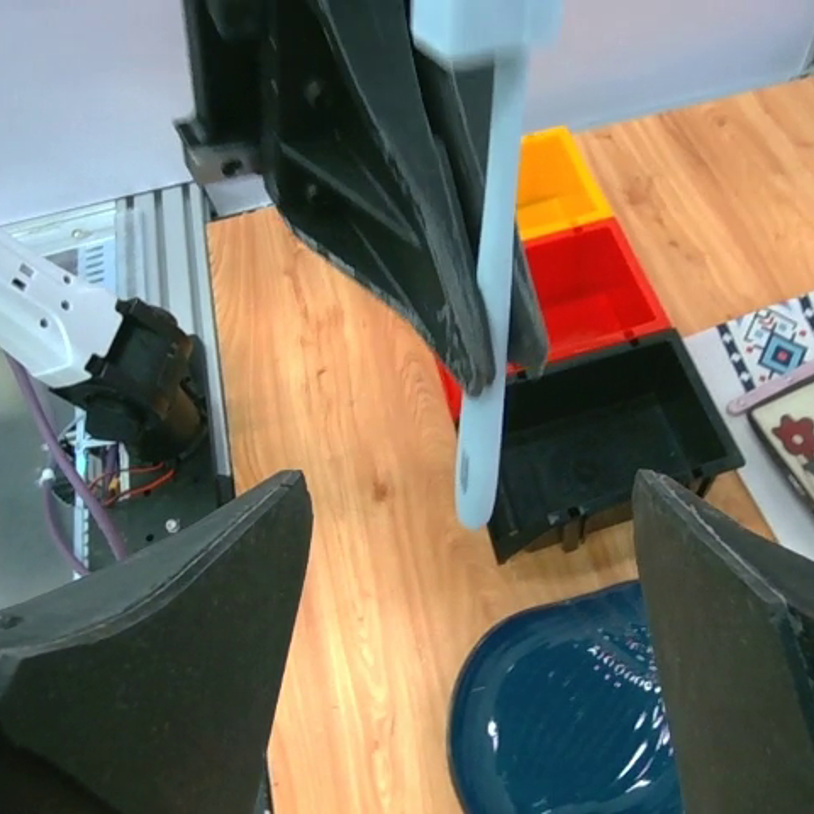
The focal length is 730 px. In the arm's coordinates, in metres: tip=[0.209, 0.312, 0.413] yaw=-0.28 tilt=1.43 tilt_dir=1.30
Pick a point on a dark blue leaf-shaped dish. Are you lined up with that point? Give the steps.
Dark blue leaf-shaped dish: at (562, 750)
Going straight down, the gripper lands at: (490, 734)
Error right in the picture ≈ 0.046 m
Error up in the picture ≈ -0.009 m
Picture right, in the arm's axes = (cos(yaw), sin(yaw)) = (cos(-0.28), sin(-0.28)) = (0.961, -0.276)
Picture up, in the arm's axes = (-sin(yaw), cos(yaw)) = (0.276, 0.961)
Move = error right · picture right + error up · picture up = 0.046 · (0.961, -0.276) + (-0.009) · (0.276, 0.961) = (0.042, -0.021) m
Target = tip + move = (0.209, 0.312) + (0.042, -0.021) = (0.251, 0.291) m
Length of the move = √(0.042² + (-0.021)²) = 0.047 m
Lined up (within 0.02 m)? 0.047 ≥ 0.02, so no
